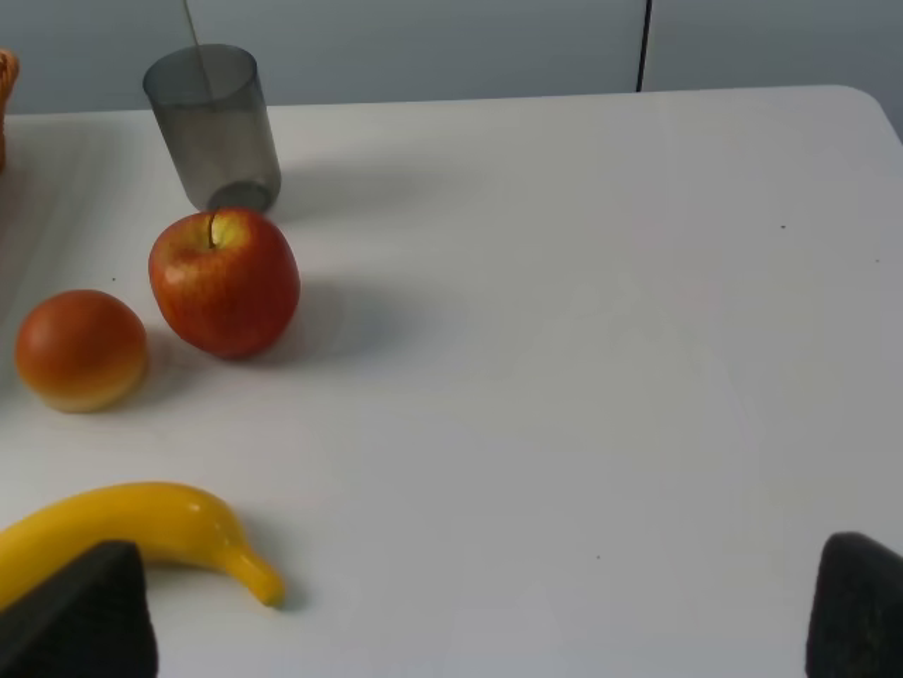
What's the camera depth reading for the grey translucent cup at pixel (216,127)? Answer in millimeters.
Approx. 521 millimeters

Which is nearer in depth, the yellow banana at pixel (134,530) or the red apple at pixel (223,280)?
The yellow banana

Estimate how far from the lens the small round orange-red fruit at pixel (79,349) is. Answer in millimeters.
Approx. 431 millimeters

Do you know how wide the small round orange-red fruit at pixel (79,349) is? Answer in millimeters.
Approx. 64 millimeters

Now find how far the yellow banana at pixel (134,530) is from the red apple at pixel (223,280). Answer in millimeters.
Approx. 133 millimeters

